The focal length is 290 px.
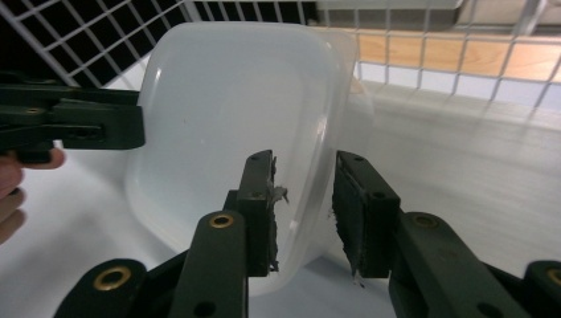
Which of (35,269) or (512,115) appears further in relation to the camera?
(35,269)

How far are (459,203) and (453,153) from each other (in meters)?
0.04

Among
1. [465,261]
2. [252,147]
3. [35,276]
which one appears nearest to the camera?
[465,261]

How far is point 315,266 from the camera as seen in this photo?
17.6 centimetres

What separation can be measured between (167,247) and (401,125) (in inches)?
7.67

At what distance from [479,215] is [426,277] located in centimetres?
12.5

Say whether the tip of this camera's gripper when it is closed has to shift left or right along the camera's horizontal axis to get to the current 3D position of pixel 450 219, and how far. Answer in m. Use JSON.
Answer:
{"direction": "right", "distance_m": 0.084}

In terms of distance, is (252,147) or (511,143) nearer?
(252,147)

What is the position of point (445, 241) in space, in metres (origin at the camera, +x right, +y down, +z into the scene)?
(0.036, 0.018, 0.062)

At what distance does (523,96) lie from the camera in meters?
0.20

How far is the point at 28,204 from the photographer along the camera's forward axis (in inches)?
11.52

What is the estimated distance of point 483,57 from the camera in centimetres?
25.9

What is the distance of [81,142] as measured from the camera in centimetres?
14.2

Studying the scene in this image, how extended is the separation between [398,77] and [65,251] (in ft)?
1.06

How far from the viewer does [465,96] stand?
0.21m

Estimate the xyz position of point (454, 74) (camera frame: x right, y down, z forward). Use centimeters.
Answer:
(14.7, -7.1, 24.1)

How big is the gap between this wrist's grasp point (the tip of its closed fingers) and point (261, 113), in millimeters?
37

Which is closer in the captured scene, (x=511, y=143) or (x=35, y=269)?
(x=511, y=143)

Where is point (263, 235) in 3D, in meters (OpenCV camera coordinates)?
(-0.004, 0.020, 0.074)

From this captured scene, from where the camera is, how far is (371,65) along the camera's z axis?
28.2 cm

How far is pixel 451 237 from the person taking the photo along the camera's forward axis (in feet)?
0.21

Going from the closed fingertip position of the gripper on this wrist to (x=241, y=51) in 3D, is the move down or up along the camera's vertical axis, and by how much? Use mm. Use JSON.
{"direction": "up", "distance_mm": 61}

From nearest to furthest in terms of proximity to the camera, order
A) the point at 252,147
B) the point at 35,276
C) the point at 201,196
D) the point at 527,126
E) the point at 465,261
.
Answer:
1. the point at 465,261
2. the point at 252,147
3. the point at 201,196
4. the point at 527,126
5. the point at 35,276

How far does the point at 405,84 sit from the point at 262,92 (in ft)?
0.55

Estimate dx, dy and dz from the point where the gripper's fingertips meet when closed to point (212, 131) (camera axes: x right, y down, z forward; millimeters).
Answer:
(-45, -21, 40)

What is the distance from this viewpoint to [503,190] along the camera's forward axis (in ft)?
0.52

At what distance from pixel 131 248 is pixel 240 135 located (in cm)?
15.2
